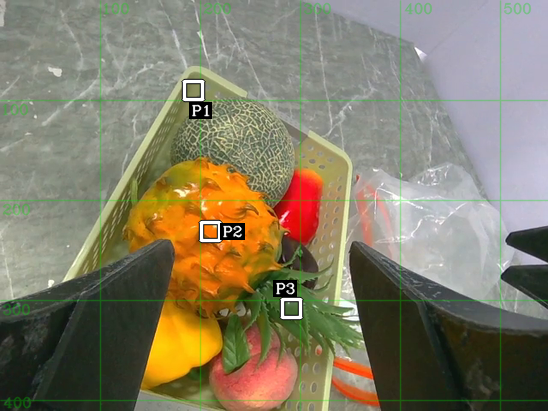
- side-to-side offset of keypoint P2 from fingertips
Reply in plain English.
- The sideways correction needed to align the end effector with keypoint P2 is 40 mm left.
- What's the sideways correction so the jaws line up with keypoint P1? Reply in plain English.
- The off-center distance of keypoint P1 from the gripper centerline is 87 mm left.
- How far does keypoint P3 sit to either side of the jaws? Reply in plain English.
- The horizontal offset in the image from the tool tip to keypoint P3 is 11 mm right.
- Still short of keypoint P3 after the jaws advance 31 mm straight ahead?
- No.
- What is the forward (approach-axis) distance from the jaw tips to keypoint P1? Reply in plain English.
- The gripper's remaining advance to be level with keypoint P1 is 234 mm.
